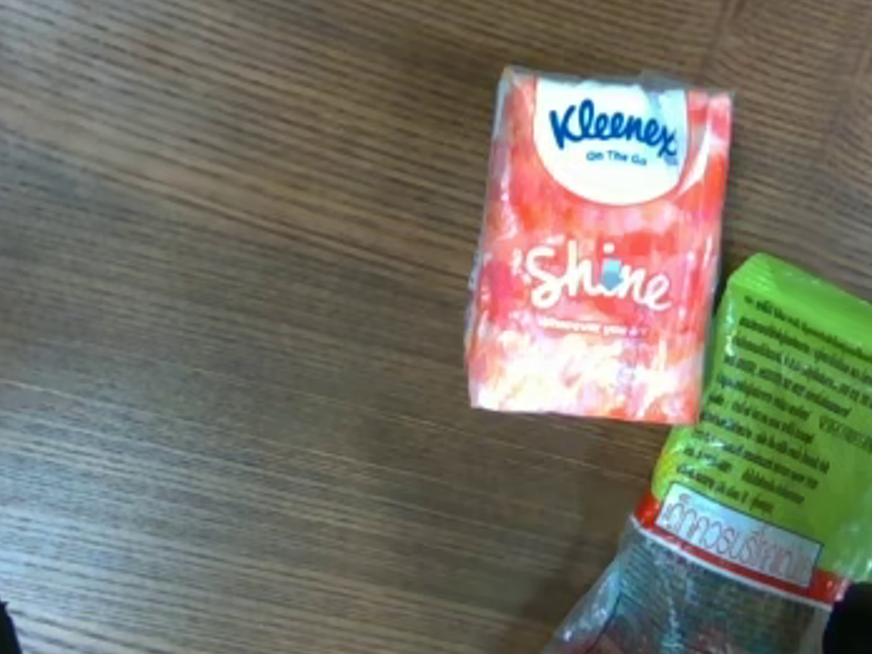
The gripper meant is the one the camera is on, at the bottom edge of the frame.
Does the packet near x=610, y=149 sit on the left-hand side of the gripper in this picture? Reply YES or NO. NO
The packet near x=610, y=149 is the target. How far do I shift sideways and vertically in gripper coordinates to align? 3.9 cm right, 3.4 cm up
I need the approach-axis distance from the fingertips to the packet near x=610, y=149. Around 10.0 cm
